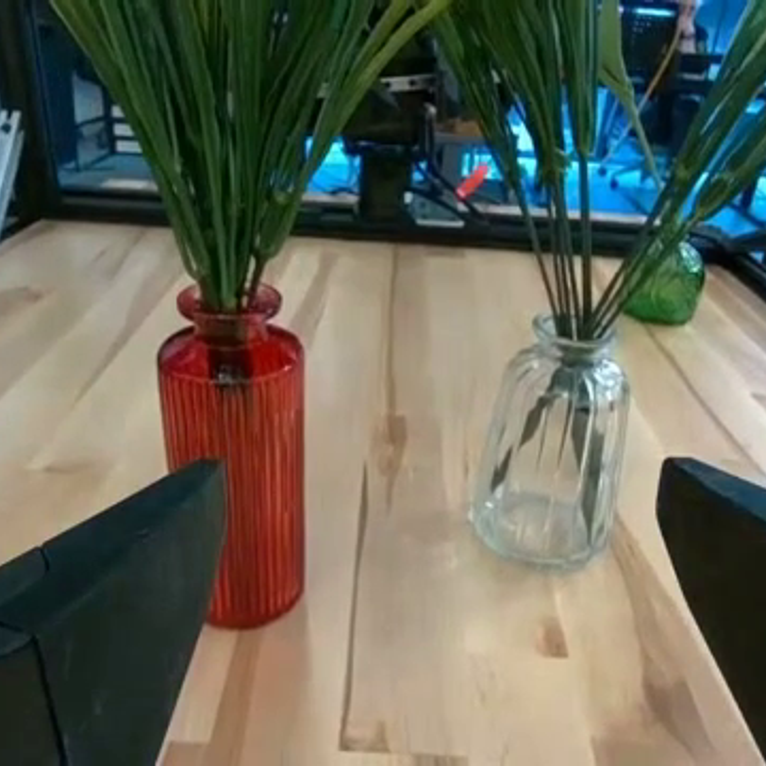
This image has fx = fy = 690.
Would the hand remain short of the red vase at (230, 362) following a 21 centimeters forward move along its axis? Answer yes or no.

No.

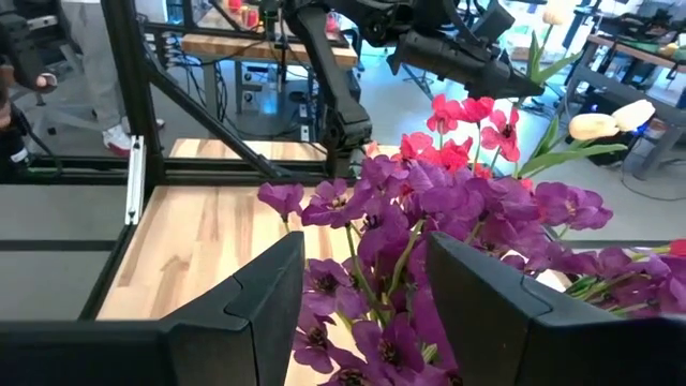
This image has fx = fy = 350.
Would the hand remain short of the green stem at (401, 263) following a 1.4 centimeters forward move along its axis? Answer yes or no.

Yes.

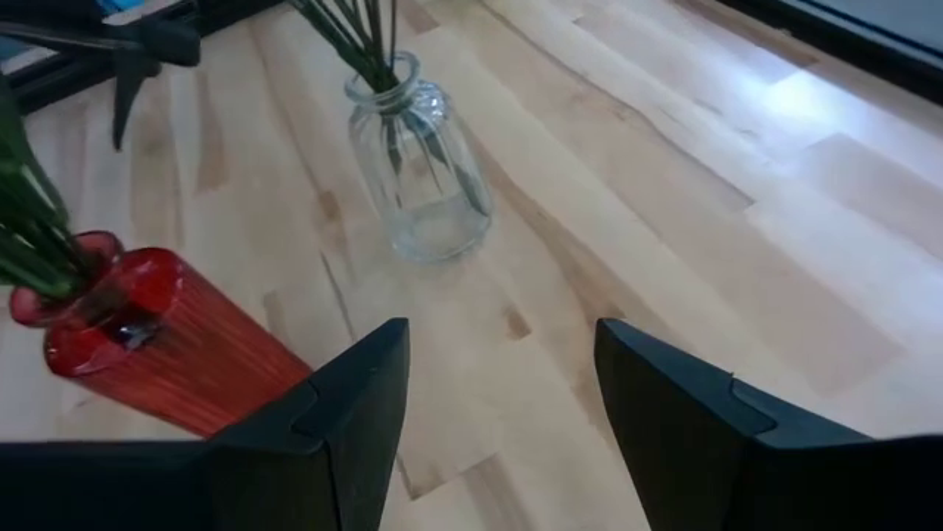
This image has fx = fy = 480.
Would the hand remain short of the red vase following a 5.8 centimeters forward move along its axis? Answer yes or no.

No.

